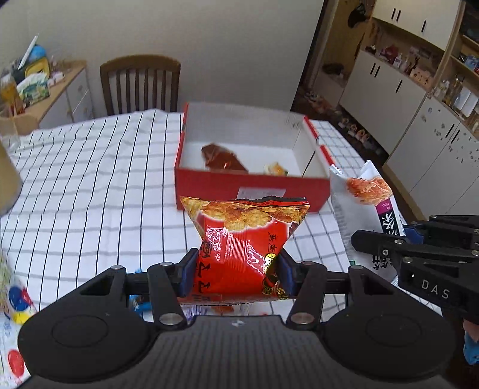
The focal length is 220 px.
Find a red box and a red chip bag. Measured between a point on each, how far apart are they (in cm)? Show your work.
Red box: at (262, 137), depth ≈ 52.1 cm
Red chip bag: at (243, 234), depth ≈ 12.6 cm
Gap across the image ≈ 17.9 cm
Depth gap = 52.1 − 12.6 = 39.5 cm
Total distance = √(gap across the image² + depth gap²) = √(17.9² + 39.5²) = 43.4 cm
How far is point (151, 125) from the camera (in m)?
0.534
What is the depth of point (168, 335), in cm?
5.1
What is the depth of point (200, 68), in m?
1.063
